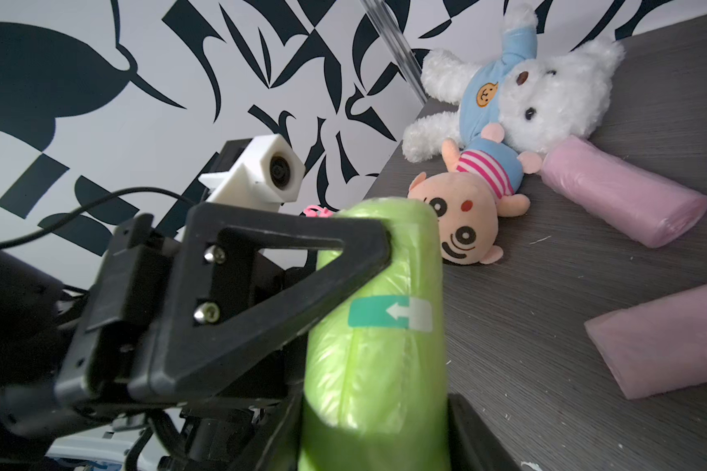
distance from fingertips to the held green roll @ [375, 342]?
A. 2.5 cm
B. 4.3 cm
A
